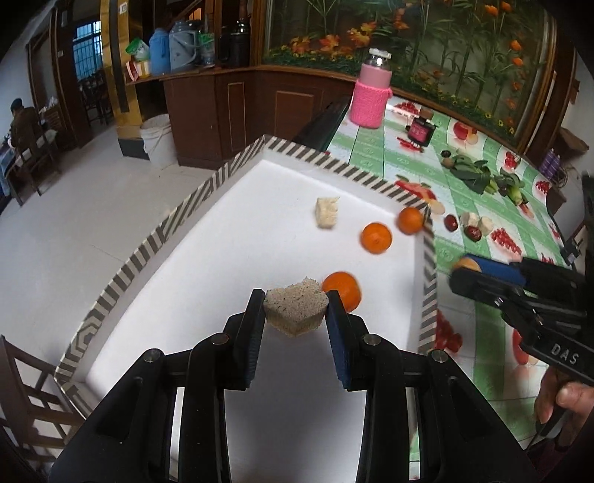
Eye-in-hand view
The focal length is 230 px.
I'm trying to figure out if the surface at (405,282) or the surface at (336,329) is closer to the camera. Which?
Answer:
the surface at (336,329)
How far does the surface at (458,331) lie from the point of view of this shot in centimeters?
Answer:
I'd estimate 17.7 centimetres.
What is the depth value of the surface at (297,83) in centimeters?
Answer:
It's about 108.4 centimetres away.
camera to the surface at (234,75) distance pls
[centimeters]
Answer:
About 103.9 centimetres.
For this image, determine the depth of the surface at (395,112). [centimeters]
Answer:
It's roughly 52.3 centimetres from the lens.
Quick one: depth of the surface at (204,93) in centimeters?
Answer:
About 107.3 centimetres.
What is the distance between the surface at (458,331) and the surface at (405,282), measured point to point in centimeters?
Answer:
Around 8.3 centimetres, point to point.
